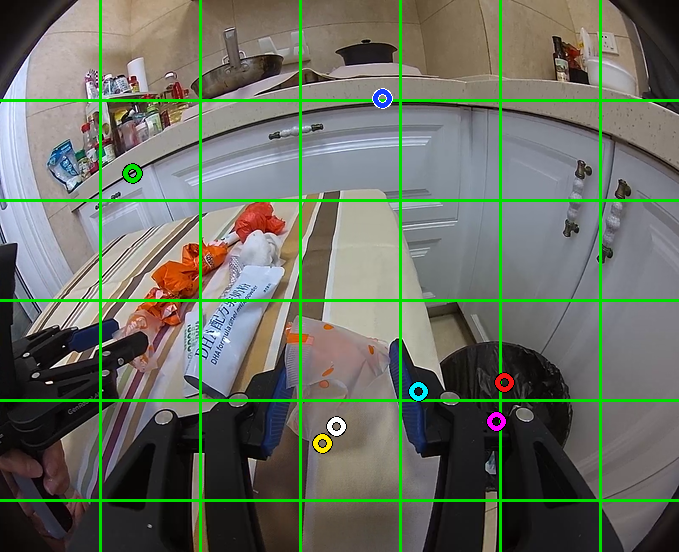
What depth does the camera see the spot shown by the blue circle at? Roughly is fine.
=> 439 mm
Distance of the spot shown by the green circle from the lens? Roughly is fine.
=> 475 mm
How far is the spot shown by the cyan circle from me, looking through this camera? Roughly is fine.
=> 81 mm
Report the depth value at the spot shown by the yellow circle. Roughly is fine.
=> 123 mm
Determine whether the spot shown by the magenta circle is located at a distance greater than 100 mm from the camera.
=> No
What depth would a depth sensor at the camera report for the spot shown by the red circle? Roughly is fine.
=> 385 mm
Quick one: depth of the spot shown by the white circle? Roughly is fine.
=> 131 mm
